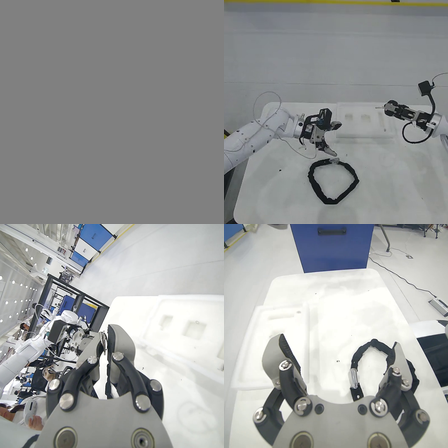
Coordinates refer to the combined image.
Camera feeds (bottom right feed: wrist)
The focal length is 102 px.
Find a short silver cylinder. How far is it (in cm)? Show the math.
Location: (353, 376)
Opposite edges: (353, 368), (354, 388)
Apparent size = √((354 - 353)² + (388 - 368)²) = 20 px
True size ≈ 5.2 cm
Depth = focal length · true size / apparent size = 102 · 5.2 / 20 = 26.5 cm
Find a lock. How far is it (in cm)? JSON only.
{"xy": [358, 354], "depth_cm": 31.2}
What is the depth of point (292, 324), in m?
0.36
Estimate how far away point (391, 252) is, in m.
2.01
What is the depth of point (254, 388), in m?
0.25
